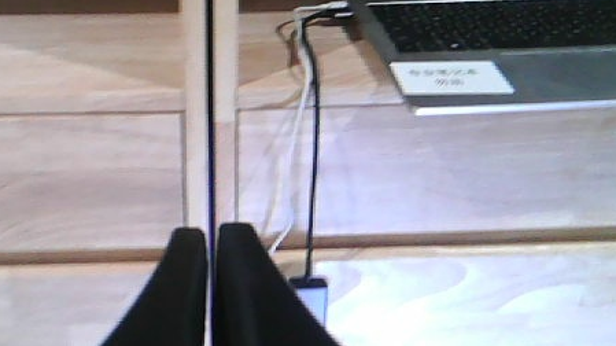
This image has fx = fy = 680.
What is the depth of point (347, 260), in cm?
61.5
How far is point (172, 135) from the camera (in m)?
0.549
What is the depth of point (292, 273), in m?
0.614
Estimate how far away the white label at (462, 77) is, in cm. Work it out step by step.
Actual size ≈ 8.1 cm
Edges: (397, 78), (504, 77)
Apparent size = √((504 - 397)² + (78 - 77)²) = 107 px
Distance from the camera = focal length · actual size / apparent size = 680 · 8.1 / 107 = 51.5 cm
